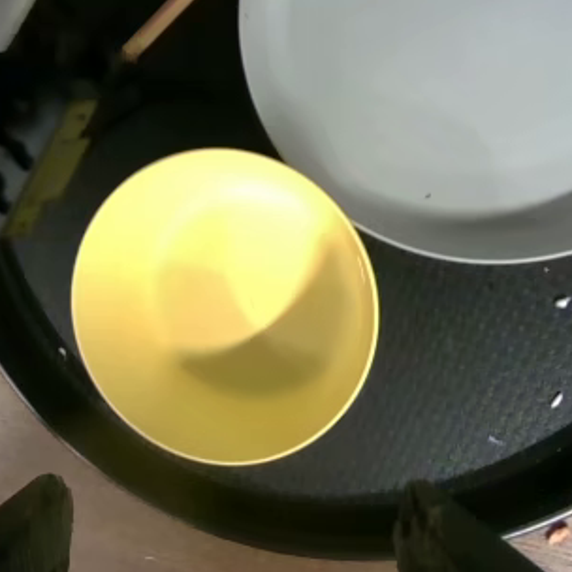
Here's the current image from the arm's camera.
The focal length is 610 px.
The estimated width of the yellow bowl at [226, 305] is 5 in.
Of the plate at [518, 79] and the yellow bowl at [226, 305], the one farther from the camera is the yellow bowl.
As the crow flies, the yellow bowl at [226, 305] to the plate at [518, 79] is 6 in.
